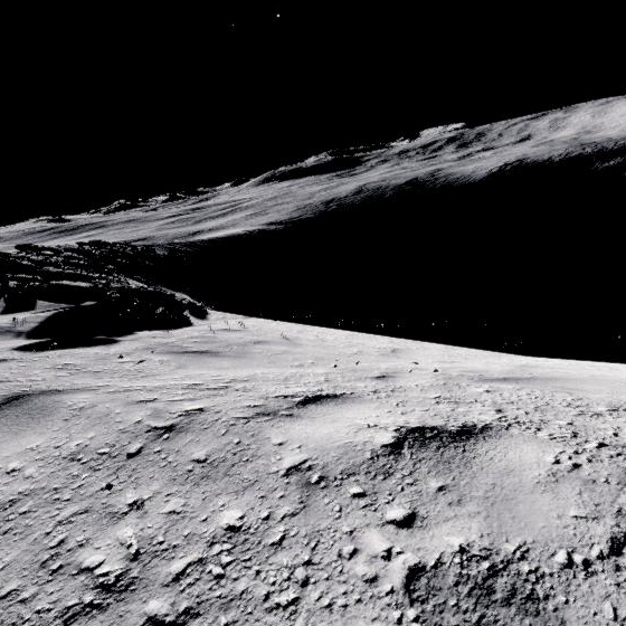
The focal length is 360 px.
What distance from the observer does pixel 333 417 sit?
2.11 meters

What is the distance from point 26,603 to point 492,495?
1.70 meters

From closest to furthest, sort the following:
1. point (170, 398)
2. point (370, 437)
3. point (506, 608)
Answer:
point (506, 608) → point (370, 437) → point (170, 398)

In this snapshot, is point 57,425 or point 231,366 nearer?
point 57,425

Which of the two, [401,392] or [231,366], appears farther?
[231,366]

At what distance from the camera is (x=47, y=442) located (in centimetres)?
204

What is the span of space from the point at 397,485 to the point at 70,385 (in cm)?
306

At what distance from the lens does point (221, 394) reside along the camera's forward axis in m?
2.83

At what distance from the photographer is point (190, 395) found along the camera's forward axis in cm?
276

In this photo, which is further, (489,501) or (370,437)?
(370,437)

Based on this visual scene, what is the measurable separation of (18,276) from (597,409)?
13.9 metres

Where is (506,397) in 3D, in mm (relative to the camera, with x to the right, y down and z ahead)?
(1544, 683, 2850)

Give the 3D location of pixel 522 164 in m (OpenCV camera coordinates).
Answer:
(42.16, -29.53, 74.14)

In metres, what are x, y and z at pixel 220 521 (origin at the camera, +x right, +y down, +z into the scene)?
(-0.37, 0.83, 1.38)

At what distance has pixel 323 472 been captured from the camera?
1.57m

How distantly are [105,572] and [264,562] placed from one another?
578 mm

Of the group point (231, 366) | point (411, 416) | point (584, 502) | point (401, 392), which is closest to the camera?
point (584, 502)

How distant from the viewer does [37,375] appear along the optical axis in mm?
3714

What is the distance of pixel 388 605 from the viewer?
1.04m

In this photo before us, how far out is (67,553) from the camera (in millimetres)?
1319

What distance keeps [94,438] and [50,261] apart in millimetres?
18970

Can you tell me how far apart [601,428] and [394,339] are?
6.16 meters

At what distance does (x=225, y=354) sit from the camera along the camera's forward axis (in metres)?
5.29
